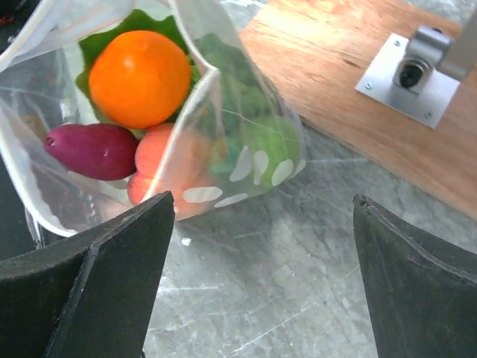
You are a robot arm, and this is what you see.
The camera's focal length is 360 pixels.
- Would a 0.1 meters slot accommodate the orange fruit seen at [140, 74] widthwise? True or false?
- True.
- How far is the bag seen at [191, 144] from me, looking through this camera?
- 0.200 meters.
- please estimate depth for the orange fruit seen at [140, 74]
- 0.254 meters.
